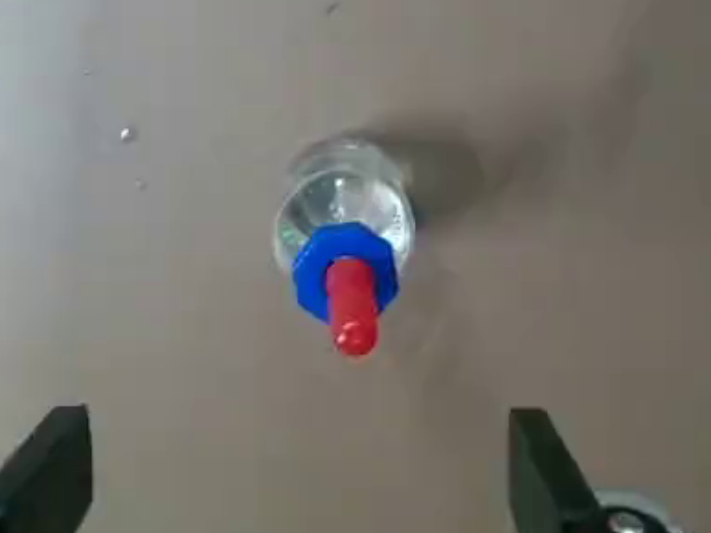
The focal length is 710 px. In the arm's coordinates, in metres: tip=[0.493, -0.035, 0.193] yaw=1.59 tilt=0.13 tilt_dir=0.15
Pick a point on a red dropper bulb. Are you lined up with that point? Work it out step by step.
Red dropper bulb: pixel (351, 293)
Going straight down, the gripper lands at: (314, 271)
Gap right in the image ≈ 0.012 m
Gap up in the image ≈ 0.000 m
Image right, in the arm's axes = (cos(yaw), sin(yaw)) = (cos(1.59), sin(1.59)) = (-0.019, 1.000)
Image up, in the arm's axes = (-sin(yaw), cos(yaw)) = (-1.000, -0.019)
Move = gap right * image right + gap up * image up = 0.012 * (-0.019, 1.000) + 0.000 * (-1.000, -0.019) = (0.000, 0.012) m
Goal = tip + move = (0.493, -0.035) + (0.000, 0.012) = (0.493, -0.023) m
Distance to move = sqrt(0.000^2 + 0.012^2) = 0.012 m
Lined up (within 0.02 m)? 0.012 < 0.02, so yes
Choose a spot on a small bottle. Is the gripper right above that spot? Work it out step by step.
Small bottle: pixel (344, 232)
Going straight down, the gripper lands at: (314, 271)
Gap right in the image ≈ 0.010 m
Gap up in the image ≈ 0.012 m
Image right, in the arm's axes = (cos(yaw), sin(yaw)) = (cos(1.59), sin(1.59)) = (-0.019, 1.000)
Image up, in the arm's axes = (-sin(yaw), cos(yaw)) = (-1.000, -0.019)
Move = gap right * image right + gap up * image up = 0.010 * (-0.019, 1.000) + 0.012 * (-1.000, -0.019) = (-0.012, 0.010) m
Goal = tip + move = (0.493, -0.035) + (-0.012, 0.010) = (0.481, -0.025) m
Distance to move = sqrt((-0.012)^2 + 0.010^2) = 0.016 m
Lined up (within 0.02 m)? 0.016 < 0.02, so yes
